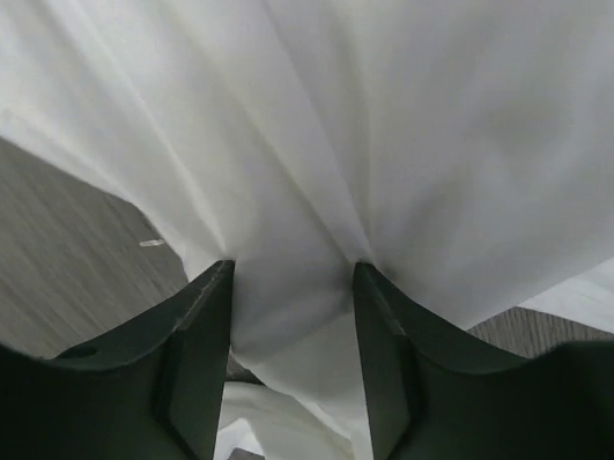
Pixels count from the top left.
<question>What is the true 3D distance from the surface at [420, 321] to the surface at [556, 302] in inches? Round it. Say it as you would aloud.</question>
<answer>Five inches</answer>
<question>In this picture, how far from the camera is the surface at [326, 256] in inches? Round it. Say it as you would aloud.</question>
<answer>Six inches</answer>
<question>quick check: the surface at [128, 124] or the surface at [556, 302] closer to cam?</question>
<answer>The surface at [128, 124]</answer>
